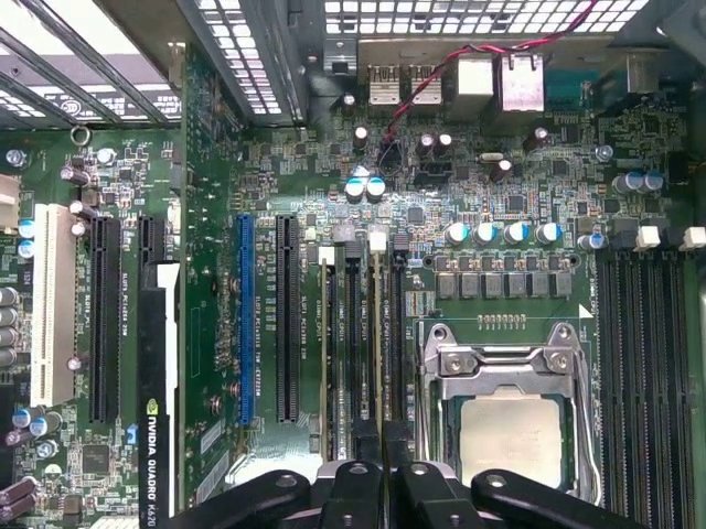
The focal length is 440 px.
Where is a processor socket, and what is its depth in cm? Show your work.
Location: (510, 411)
Opposite edges: (460, 435), (560, 437)
Apparent span = √((560 − 460)² + (437 − 435)²) = 100 px
True span ≈ 4.3 cm
Depth = focal length × true span ÷ apparent span = 440 × 4.3 ÷ 100 = 18.9 cm
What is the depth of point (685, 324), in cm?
19.3
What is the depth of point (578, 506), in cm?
9.6
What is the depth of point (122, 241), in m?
0.197
